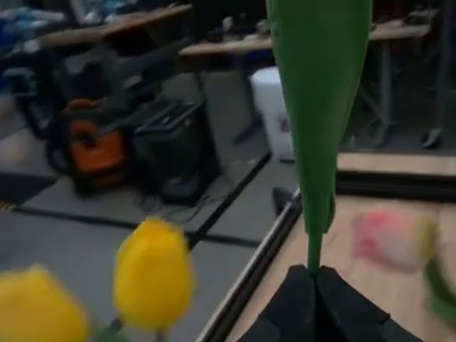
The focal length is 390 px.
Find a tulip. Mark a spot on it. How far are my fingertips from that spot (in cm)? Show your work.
Where the fingertips would meet: at (319, 288), depth ≈ 11.0 cm
Tulip: at (153, 271), depth ≈ 17.6 cm
Forward = object depth − fingertip depth = 17.6 − 11.0 = 6.6 cm
Right of the fingertips ≈ -6.9 cm
Down from the fingertips ≈ 0.4 cm
Distance = √(forward² + right² + down²) = √(6.6² + (-6.9)² + 0.4²) = 9.6 cm
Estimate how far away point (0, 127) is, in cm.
436.7
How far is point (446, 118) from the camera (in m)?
2.76
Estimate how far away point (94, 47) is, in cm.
322.7
